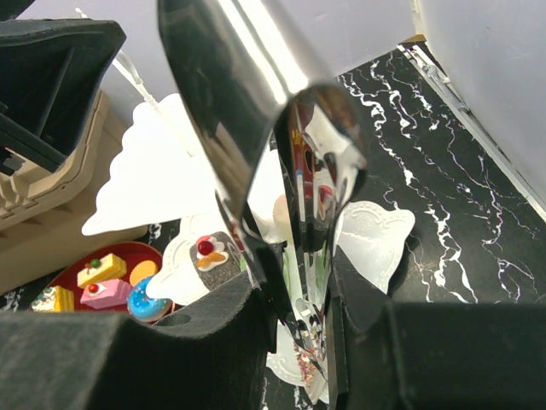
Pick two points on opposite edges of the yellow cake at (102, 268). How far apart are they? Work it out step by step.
True span ≈ 7.2 cm
Edge pixels: (78, 276), (124, 262)
Span in pixels = sqrt((124 - 78)^2 + (276 - 262)^2) = 48 px
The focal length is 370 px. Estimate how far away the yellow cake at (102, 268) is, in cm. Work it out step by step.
Distance from the camera = focal length * true span / span in pixels = 370 * 7.2 / 48 = 55.5 cm
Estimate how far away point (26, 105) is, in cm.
16.5
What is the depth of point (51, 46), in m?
0.163
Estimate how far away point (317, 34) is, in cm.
67.2
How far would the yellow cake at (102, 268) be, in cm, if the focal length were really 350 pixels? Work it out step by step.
Distance from the camera = focal length * true span / span in pixels = 350 * 7.2 / 48 = 52.5 cm
